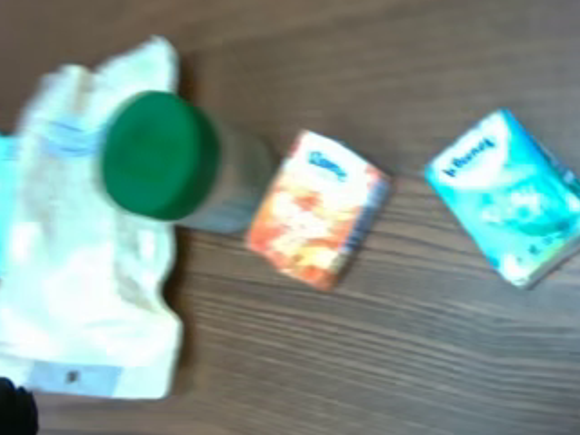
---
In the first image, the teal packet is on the right.
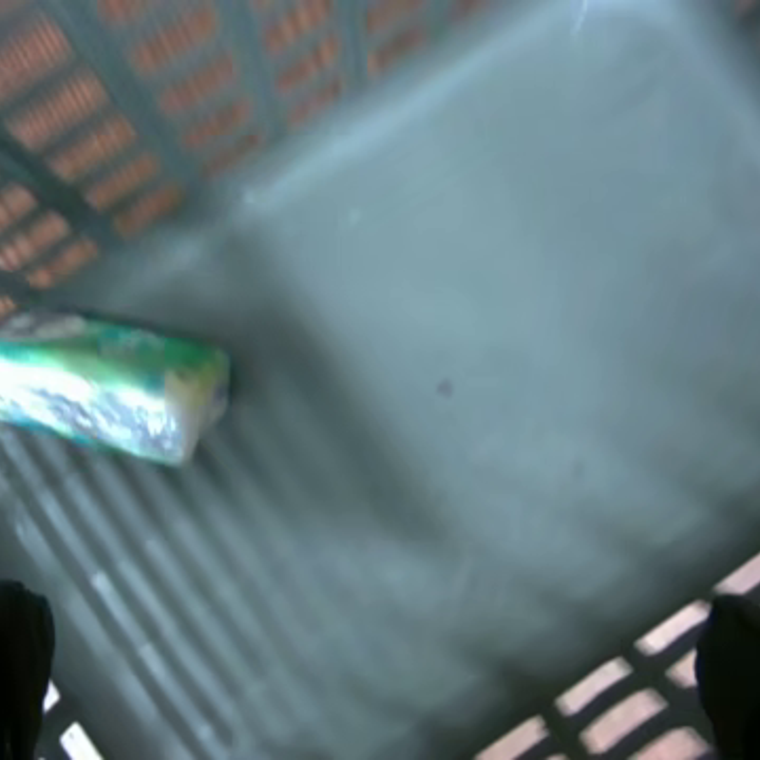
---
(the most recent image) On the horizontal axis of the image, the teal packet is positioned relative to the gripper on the left.
